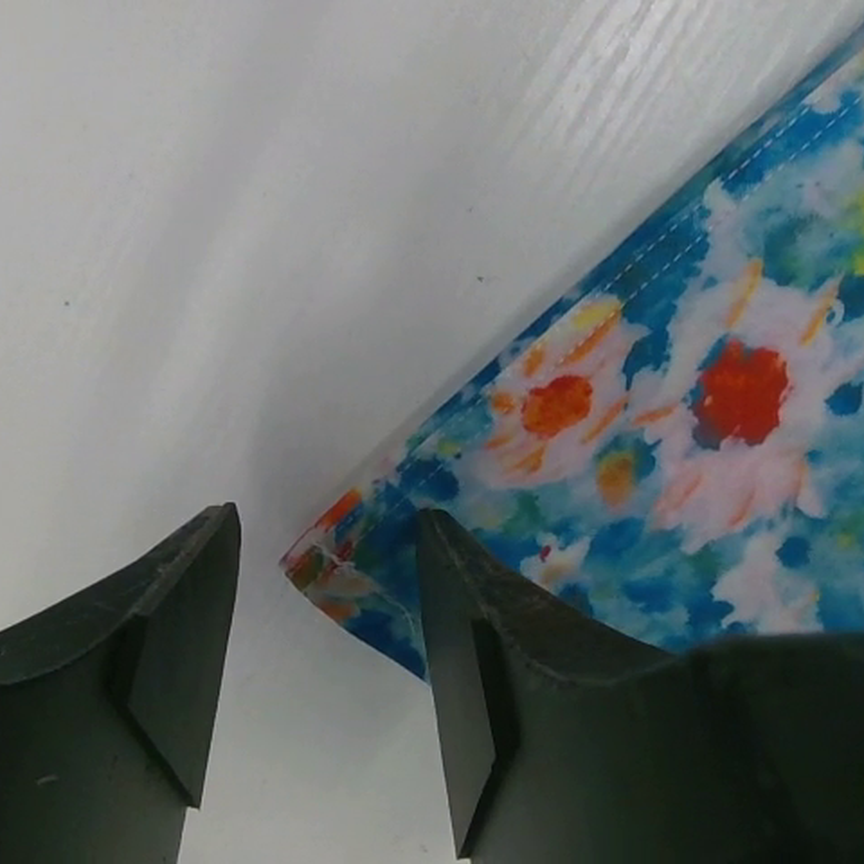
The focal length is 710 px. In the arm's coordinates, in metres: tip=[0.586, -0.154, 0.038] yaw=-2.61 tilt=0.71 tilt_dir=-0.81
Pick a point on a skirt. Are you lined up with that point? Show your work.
Skirt: pixel (708, 414)
Going straight down, the gripper lands at: (330, 511)
Offset right in the image ≈ 0.075 m
Offset up in the image ≈ 0.023 m
Image right, in the arm's axes = (cos(yaw), sin(yaw)) = (cos(-2.61), sin(-2.61)) = (-0.862, -0.507)
Image up, in the arm's axes = (-sin(yaw), cos(yaw)) = (0.507, -0.862)
Move = offset right · image right + offset up · image up = 0.075 · (-0.862, -0.507) + 0.023 · (0.507, -0.862) = (-0.053, -0.058) m
Goal = tip + move = (0.586, -0.154) + (-0.053, -0.058) = (0.533, -0.212) m
Length of the move = √((-0.053)² + (-0.058)²) = 0.079 m
Lined up (within 0.02 m)? 0.079 ≥ 0.02, so no
